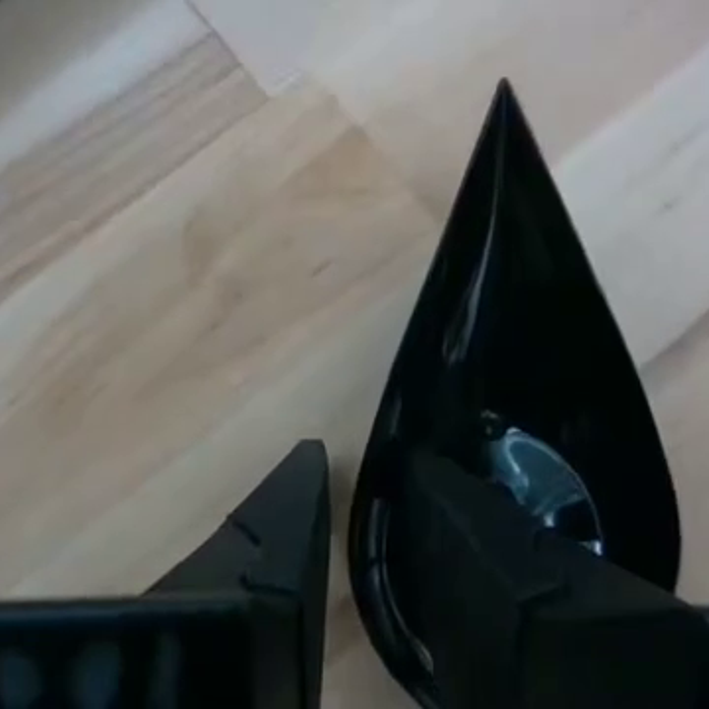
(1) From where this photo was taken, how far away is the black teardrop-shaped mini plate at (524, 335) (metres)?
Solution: 0.094 m
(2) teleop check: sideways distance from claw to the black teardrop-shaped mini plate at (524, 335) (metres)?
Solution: 0.021 m right
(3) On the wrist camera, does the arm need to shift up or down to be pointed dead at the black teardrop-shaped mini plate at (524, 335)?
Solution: Up
